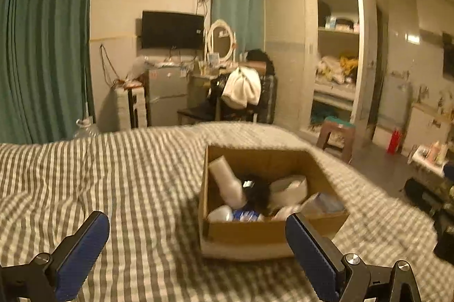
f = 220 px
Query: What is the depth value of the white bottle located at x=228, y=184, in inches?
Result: About 15.1 in.
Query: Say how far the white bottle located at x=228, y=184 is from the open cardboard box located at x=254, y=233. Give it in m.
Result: Roughly 0.142 m in a straight line.
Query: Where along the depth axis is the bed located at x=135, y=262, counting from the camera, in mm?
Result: Estimated at 276 mm.
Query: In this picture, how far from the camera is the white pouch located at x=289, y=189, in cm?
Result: 37.5 cm.
